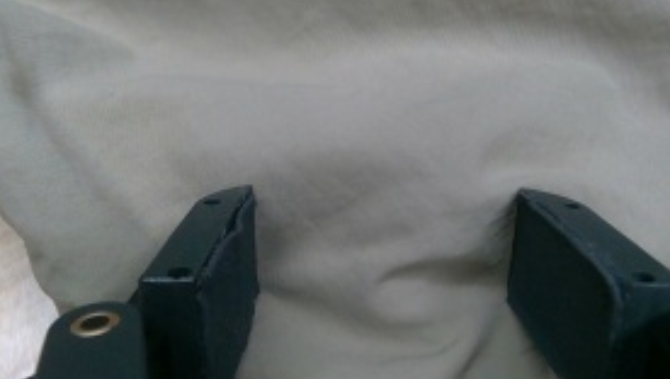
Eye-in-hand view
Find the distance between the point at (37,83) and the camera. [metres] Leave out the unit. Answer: 0.102
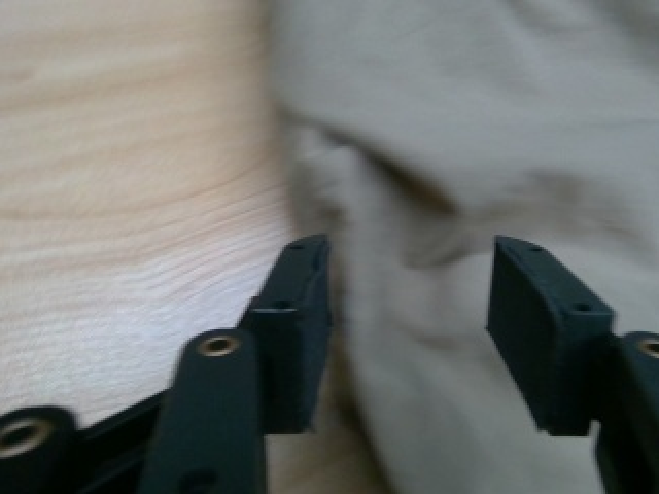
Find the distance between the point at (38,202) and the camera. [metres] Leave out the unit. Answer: 0.150
